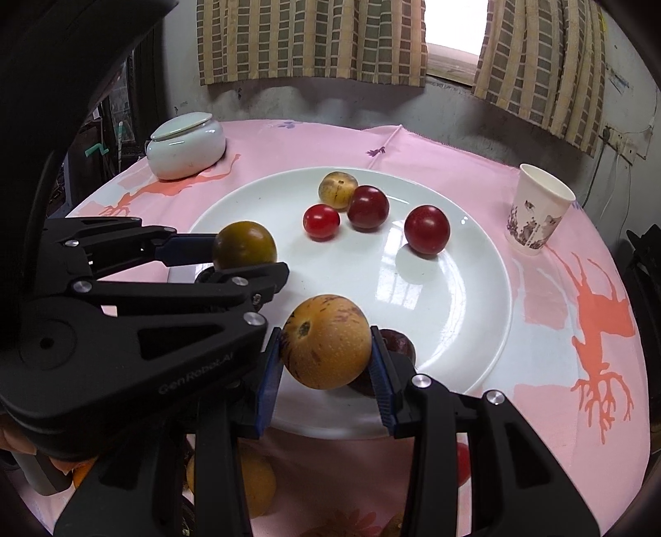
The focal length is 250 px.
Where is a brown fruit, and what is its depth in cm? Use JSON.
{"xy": [326, 336], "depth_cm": 9.3}
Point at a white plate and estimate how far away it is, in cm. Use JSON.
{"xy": [450, 302], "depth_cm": 17.4}
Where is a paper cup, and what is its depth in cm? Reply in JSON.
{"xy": [526, 226], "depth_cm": 20.0}
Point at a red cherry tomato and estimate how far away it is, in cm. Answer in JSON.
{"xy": [425, 226], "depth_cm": 18.8}
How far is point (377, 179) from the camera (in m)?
0.258
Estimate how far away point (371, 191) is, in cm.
21.2
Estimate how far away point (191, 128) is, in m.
0.294
